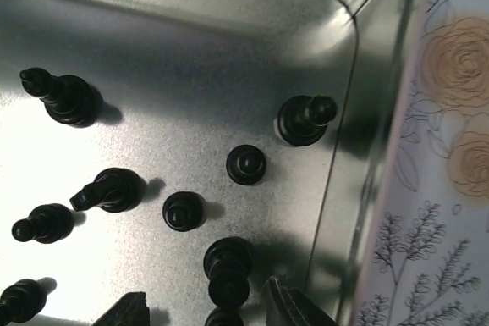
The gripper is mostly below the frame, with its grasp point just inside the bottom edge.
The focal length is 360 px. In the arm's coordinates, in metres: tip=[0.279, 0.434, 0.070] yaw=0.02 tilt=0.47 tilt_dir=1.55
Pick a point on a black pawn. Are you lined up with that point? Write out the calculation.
Black pawn: pixel (46, 227)
Where the gripper would land: (215, 278)
Error right in the image ~ -0.064 m
Error up in the image ~ 0.018 m
Image right, in the arm's axes = (cos(yaw), sin(yaw)) = (cos(0.02), sin(0.02)) = (1.000, 0.020)
Image up, in the arm's axes = (-sin(yaw), cos(yaw)) = (-0.020, 1.000)
Move = error right * image right + error up * image up = -0.064 * (1.000, 0.020) + 0.018 * (-0.020, 1.000) = (-0.064, 0.017) m
Target = tip + move = (0.279, 0.434) + (-0.064, 0.017) = (0.215, 0.451) m
Distance to move = sqrt((-0.064)**2 + 0.017**2) = 0.066 m
Lined up (within 0.02 m)? 0.066 >= 0.02, so no
